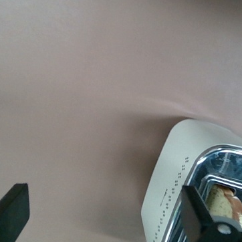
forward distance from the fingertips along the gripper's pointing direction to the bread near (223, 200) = 18cm
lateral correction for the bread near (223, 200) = right 15cm
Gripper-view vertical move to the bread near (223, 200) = down
